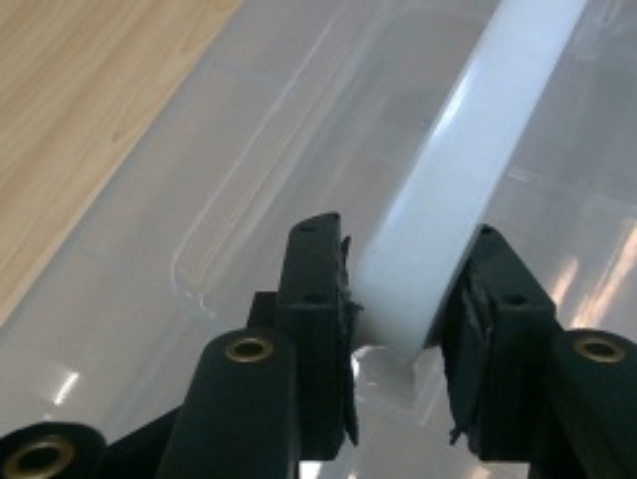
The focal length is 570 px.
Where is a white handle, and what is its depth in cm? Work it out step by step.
Position in the image: (466, 154)
Opposite edges: (435, 126), (508, 161)
Apparent size = √((508 - 435)² + (161 - 126)²) = 81 px
Physical size ≈ 1.4 cm
Distance = focal length · physical size / apparent size = 570 · 1.4 / 81 = 9.9 cm
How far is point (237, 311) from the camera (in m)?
0.320
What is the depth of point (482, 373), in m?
0.084
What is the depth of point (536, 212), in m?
0.342
